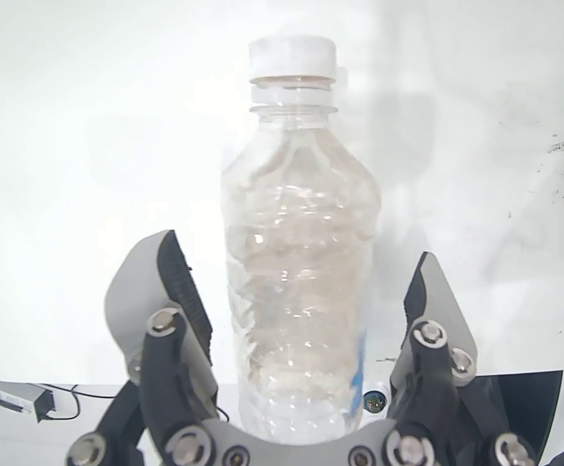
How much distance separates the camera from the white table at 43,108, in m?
From the viewpoint of this photo, the white table at 43,108 is 0.155 m away.
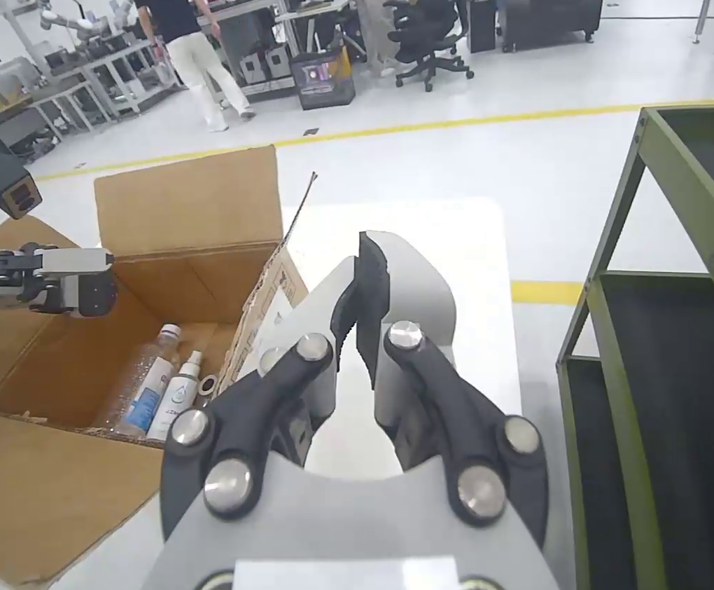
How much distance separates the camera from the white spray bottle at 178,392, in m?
From the viewpoint of this photo, the white spray bottle at 178,392 is 0.457 m away.
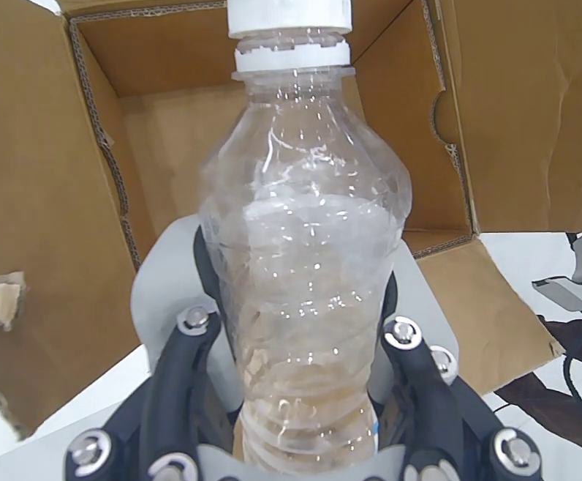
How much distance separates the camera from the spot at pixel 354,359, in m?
From the viewpoint of this photo, the spot at pixel 354,359 is 0.109 m away.
